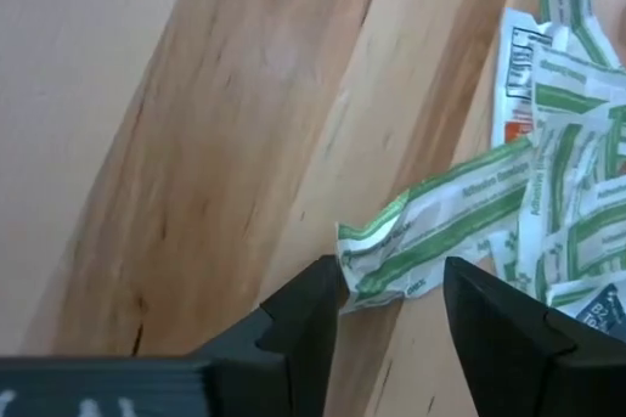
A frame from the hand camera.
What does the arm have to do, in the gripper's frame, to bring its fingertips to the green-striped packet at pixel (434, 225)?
1.3 cm right; 1.0 cm up; 1.5 cm forward
